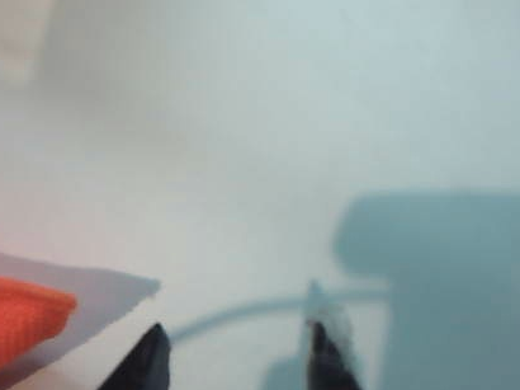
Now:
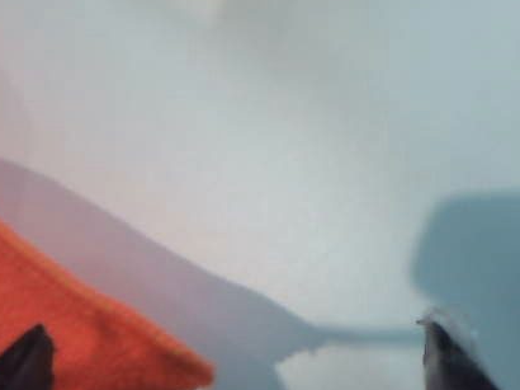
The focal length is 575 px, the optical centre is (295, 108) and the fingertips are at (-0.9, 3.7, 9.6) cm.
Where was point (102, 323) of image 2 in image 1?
out of view
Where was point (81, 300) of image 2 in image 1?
out of view
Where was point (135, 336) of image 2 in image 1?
[16, 295]
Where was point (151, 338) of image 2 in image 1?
[27, 292]
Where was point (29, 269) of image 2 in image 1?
out of view
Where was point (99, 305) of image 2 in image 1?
out of view
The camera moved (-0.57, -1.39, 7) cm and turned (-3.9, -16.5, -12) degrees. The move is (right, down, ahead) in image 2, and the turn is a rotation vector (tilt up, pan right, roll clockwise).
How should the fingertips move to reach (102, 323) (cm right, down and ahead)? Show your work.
Match in image 1: out of view, so can't triangulate
Estimated depth ~ 12.0 cm
Right of the camera = (x - centre x) * depth / focal length = (102 - 295) * 12.0 / 575 = -4.0 cm
Down from the camera = (y - centre y) * depth / focal length = (323 - 108) * 12.0 / 575 = 4.5 cm
Offset = (right, down, depth) - fingertips = (-4.0, 4.5, 12.0) - (-0.9, 3.7, 9.6) = (-3.1, 0.8, 2.4) cm
Would the fingertips close on that exact spot? no
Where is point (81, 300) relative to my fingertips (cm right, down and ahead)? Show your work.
Match in image 1: out of view, so can't triangulate
Estimated depth ~ 12.2 cm
Right of the camera = (x - centre x) * depth / focal length = (81 - 295) * 12.2 / 575 = -4.5 cm
Down from the camera = (y - centre y) * depth / focal length = (300 - 108) * 12.2 / 575 = 4.1 cm
Offset = (right, down, depth) - fingertips = (-4.5, 4.1, 12.2) - (-0.9, 3.7, 9.6) = (-3.6, 0.4, 2.6) cm
Would the fingertips close on that exact spot? no
